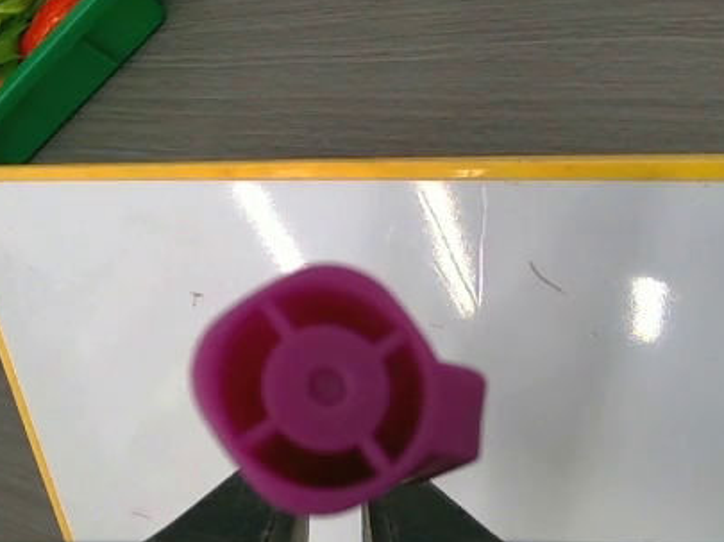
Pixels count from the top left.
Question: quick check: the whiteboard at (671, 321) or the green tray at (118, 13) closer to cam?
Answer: the whiteboard

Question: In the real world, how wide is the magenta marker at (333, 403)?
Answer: about 2.1 cm

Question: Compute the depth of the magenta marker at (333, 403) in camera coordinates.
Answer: about 6.6 cm

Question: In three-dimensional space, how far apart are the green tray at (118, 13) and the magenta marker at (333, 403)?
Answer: about 49.5 cm

